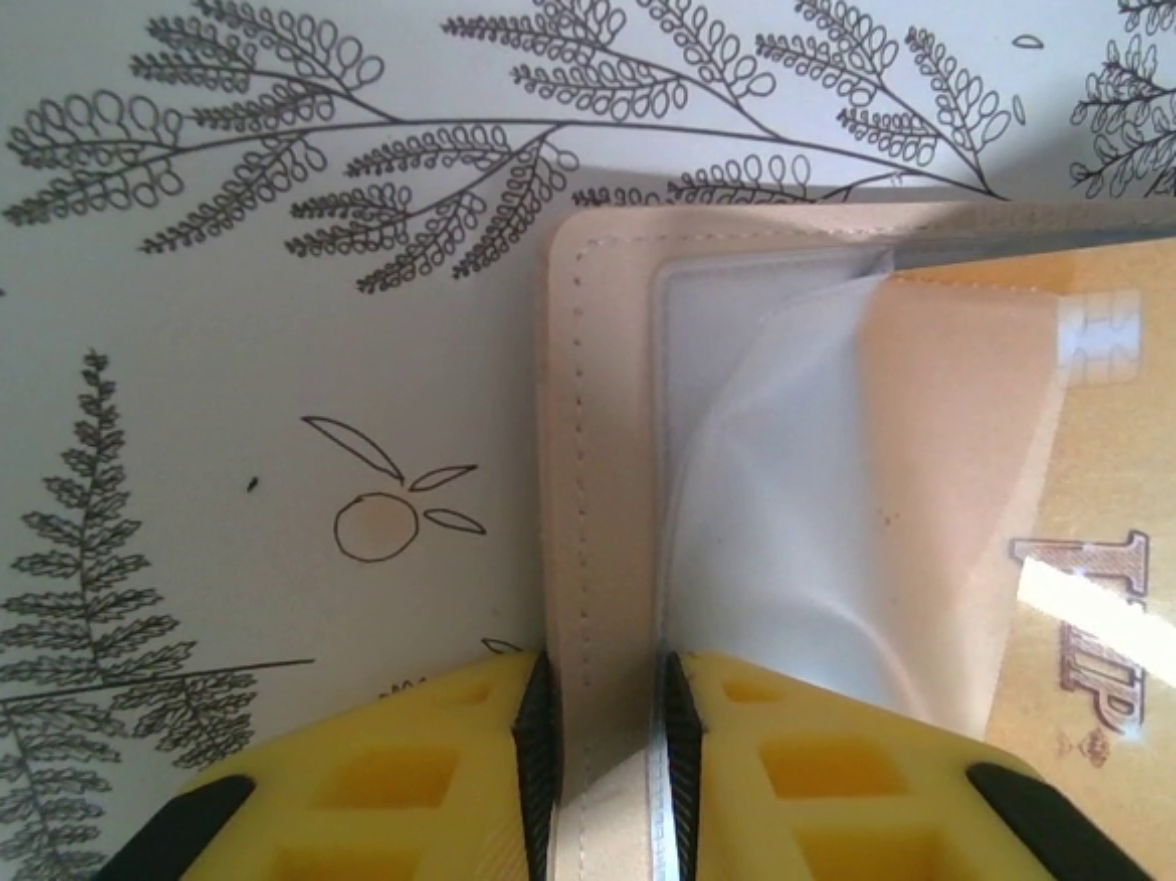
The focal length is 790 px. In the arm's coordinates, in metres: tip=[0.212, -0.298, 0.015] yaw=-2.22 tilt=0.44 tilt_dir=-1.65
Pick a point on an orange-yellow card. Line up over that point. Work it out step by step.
Orange-yellow card: at (1130, 519)
Where the gripper would land: (608, 686)
Gap right in the image ≈ 0.071 m
Gap up in the image ≈ 0.014 m
Image right, in the arm's axes = (cos(yaw), sin(yaw)) = (cos(-2.22), sin(-2.22)) = (-0.605, -0.797)
Image up, in the arm's axes = (-sin(yaw), cos(yaw)) = (0.797, -0.605)
Move = gap right × image right + gap up × image up = 0.071 × (-0.605, -0.797) + 0.014 × (0.797, -0.605) = (-0.032, -0.065) m
New position = tip + move = (0.212, -0.298) + (-0.032, -0.065) = (0.180, -0.363) m
Length of the move = √((-0.032)² + (-0.065)²) = 0.072 m
Lined up already (within 0.02 m)? 0.072 ≥ 0.02, so no
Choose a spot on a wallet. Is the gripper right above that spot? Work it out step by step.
Wallet: at (596, 417)
Where the gripper would land: (608, 686)
Gap right in the image ≈ -0.002 m
Gap up in the image ≈ 0.034 m
Image right, in the arm's axes = (cos(yaw), sin(yaw)) = (cos(-2.22), sin(-2.22)) = (-0.605, -0.797)
Image up, in the arm's axes = (-sin(yaw), cos(yaw)) = (0.797, -0.605)
Move = gap right × image right + gap up × image up = -0.002 × (-0.605, -0.797) + 0.034 × (0.797, -0.605) = (0.028, -0.019) m
New position = tip + move = (0.212, -0.298) + (0.028, -0.019) = (0.240, -0.317) m
Length of the move = √(0.028² + (-0.019)²) = 0.034 m
Lined up (within 0.02 m)? 0.034 ≥ 0.02, so no
